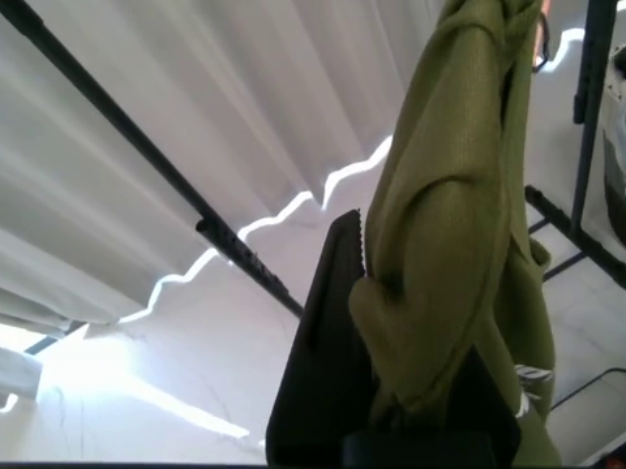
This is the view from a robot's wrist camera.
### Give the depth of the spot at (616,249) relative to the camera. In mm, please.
It's 1088 millimetres away.

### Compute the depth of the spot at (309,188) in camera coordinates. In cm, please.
The camera is 153.1 centimetres from the spot at (309,188).

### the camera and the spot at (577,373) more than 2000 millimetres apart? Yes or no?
no

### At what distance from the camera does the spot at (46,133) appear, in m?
Around 1.113 metres.

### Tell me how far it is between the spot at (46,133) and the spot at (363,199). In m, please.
About 0.965 metres apart.

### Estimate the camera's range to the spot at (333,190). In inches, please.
Looks like 62.9 inches.

